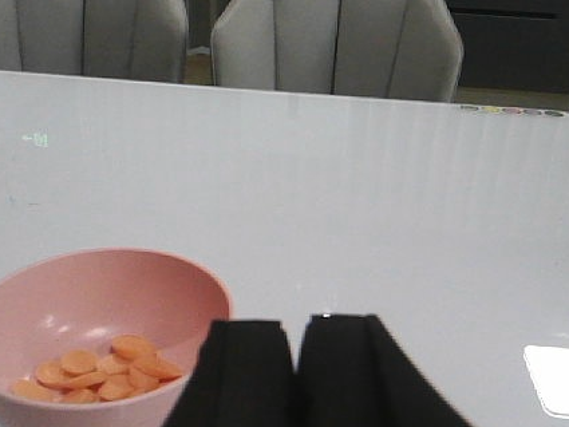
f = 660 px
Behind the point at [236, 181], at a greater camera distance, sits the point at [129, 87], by 252 mm.
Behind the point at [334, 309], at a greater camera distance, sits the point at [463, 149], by 288 mm.
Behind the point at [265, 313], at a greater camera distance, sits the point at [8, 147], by 232 mm.
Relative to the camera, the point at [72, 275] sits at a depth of 394 mm.
